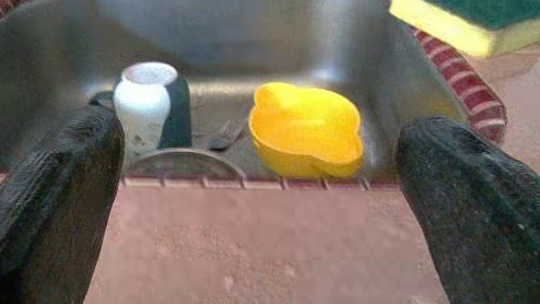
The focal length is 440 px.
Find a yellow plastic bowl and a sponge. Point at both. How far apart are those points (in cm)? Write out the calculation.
Yellow plastic bowl: pixel (304, 129), depth ≈ 43.5 cm
Sponge: pixel (483, 20), depth ≈ 31.3 cm
Difference across the image ≈ 13.7 cm
Depth difference = 43.5 − 31.3 = 12.2 cm
Distance = √(difference across the image² + depth difference²) = √(13.7² + 12.2²) = 18.3 cm
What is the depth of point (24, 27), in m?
0.466
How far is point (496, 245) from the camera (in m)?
0.068
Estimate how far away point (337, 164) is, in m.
0.375
